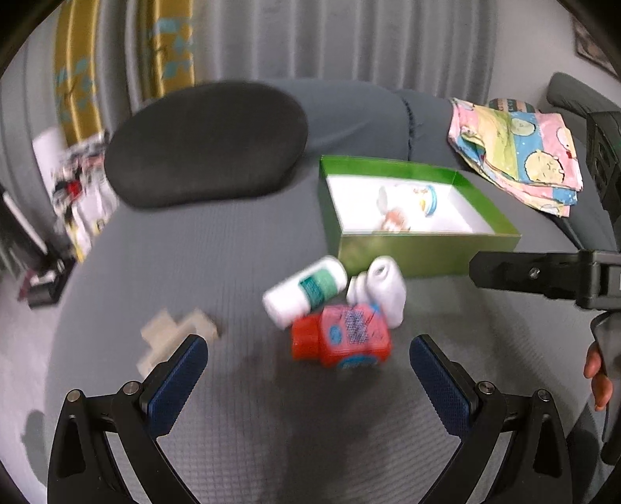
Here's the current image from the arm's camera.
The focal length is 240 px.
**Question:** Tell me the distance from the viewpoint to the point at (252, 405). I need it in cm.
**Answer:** Somewhere near 16.7 centimetres.

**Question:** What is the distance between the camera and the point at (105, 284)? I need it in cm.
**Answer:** The camera is 24.5 centimetres from the point at (105, 284).

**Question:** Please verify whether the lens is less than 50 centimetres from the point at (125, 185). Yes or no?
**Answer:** yes

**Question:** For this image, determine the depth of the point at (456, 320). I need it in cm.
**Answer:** It's about 23.2 centimetres away.

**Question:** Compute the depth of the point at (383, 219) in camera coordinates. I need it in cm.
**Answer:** 31.3 centimetres or so.

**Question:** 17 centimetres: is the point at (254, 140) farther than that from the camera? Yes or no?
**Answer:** yes

